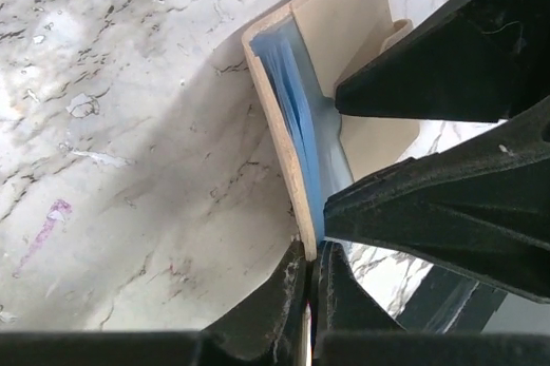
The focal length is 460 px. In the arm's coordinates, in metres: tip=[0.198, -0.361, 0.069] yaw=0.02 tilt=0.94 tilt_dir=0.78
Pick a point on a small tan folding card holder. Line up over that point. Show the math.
Small tan folding card holder: pixel (340, 14)
Spot straight below the gripper: (225, 214)
Offset right in the image ~ 0.053 m
Offset up in the image ~ 0.079 m
Image right, in the arm's axes = (cos(yaw), sin(yaw)) = (cos(0.02), sin(0.02)) = (1.000, 0.020)
Image up, in the arm's axes = (-sin(yaw), cos(yaw)) = (-0.020, 1.000)
Move = offset right * image right + offset up * image up = 0.053 * (1.000, 0.020) + 0.079 * (-0.020, 1.000) = (0.051, 0.080) m
Target = tip + move = (0.198, -0.361) + (0.051, 0.080) = (0.249, -0.281) m
Distance to move = sqrt(0.051**2 + 0.080**2) = 0.095 m
Lined up to begin with (within 0.02 m)? 0.095 >= 0.02, so no
